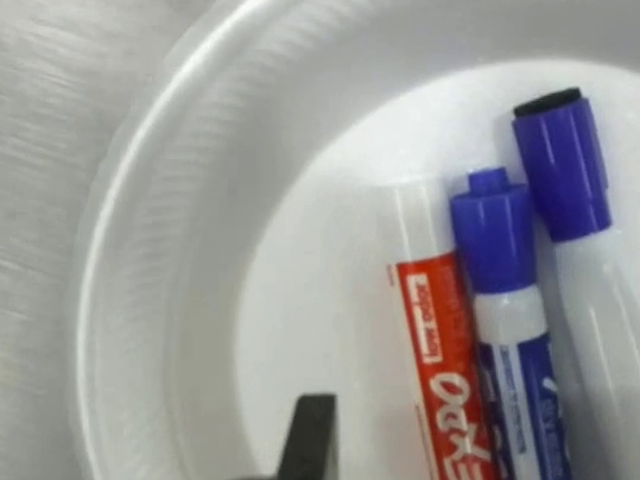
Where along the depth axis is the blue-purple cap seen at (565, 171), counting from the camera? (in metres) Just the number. 0.194
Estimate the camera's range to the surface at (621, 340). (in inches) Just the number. 7.8
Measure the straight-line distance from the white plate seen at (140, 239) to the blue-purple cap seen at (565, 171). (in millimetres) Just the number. 100
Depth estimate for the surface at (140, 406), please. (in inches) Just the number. 8.7
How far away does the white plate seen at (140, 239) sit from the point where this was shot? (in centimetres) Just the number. 21.0
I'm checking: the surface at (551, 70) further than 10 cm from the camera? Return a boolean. true
